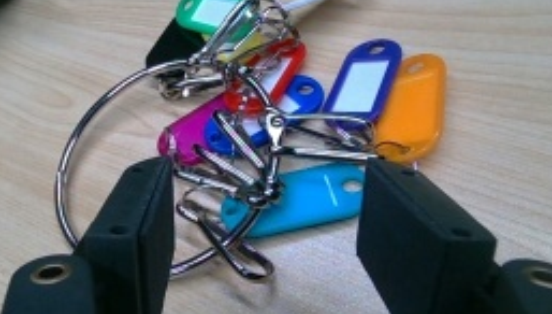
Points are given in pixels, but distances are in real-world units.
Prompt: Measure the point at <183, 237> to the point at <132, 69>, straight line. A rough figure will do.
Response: 94 mm.

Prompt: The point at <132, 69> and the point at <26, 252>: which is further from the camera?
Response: The point at <132, 69>.

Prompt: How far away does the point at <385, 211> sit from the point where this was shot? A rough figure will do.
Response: 92 mm.

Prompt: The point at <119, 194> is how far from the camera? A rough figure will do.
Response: 83 mm.

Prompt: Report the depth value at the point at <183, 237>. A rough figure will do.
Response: 150 mm.

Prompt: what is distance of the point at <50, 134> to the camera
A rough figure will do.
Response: 189 mm.

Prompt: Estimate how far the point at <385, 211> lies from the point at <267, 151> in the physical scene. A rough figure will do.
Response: 69 mm.

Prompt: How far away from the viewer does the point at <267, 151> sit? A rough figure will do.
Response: 156 mm.

